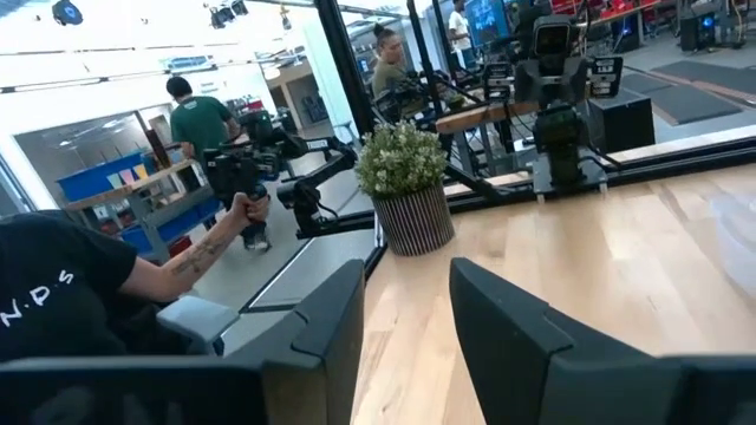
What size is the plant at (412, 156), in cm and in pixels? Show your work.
Real size ≈ 14.5 cm
Edge pixels: (357, 165), (443, 152)
Apparent size = √((443 - 357)² + (165 - 152)²) = 87 px
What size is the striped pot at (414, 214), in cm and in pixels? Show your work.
Real size ≈ 11.8 cm
Edge pixels: (384, 230), (449, 214)
Apparent size = √((449 - 384)² + (230 - 214)²) = 67 px
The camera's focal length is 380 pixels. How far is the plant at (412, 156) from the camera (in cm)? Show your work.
Distance from the camera = focal length × real size / apparent size = 380 × 14.5 / 87 = 63.3 cm
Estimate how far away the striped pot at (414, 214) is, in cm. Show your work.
Distance from the camera = focal length × real size / apparent size = 380 × 11.8 / 67 = 66.9 cm
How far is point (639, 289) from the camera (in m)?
0.418
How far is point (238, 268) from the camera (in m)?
3.272
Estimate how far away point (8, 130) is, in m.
3.321
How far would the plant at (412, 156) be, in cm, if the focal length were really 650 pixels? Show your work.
Distance from the camera = focal length × real size / apparent size = 650 × 14.5 / 87 = 108.3 cm
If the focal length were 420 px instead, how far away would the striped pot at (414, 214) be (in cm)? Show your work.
Distance from the camera = focal length × real size / apparent size = 420 × 11.8 / 67 = 74.0 cm
